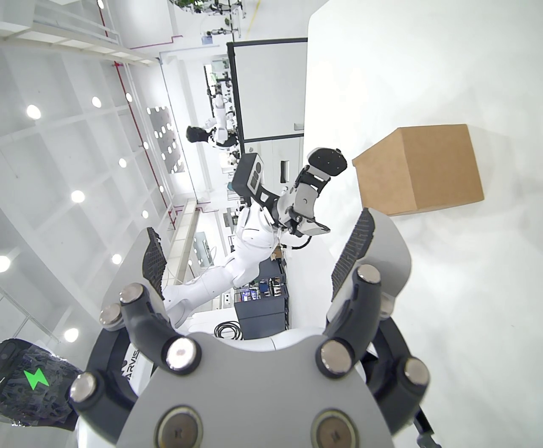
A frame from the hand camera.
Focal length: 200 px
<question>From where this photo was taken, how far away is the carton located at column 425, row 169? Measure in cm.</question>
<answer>19.1</answer>
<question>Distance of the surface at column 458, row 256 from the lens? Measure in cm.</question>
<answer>22.1</answer>
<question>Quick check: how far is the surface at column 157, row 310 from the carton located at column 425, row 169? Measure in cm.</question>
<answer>24.3</answer>
